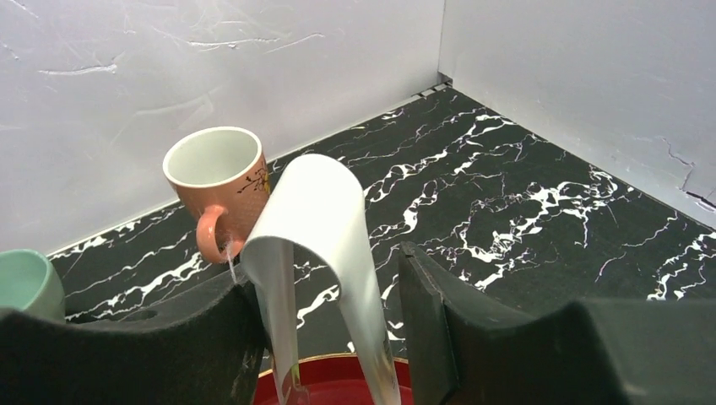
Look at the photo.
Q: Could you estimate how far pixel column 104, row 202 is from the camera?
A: Around 42.1 cm
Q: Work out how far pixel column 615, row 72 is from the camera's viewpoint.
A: Around 40.6 cm
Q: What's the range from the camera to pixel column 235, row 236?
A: Around 33.1 cm
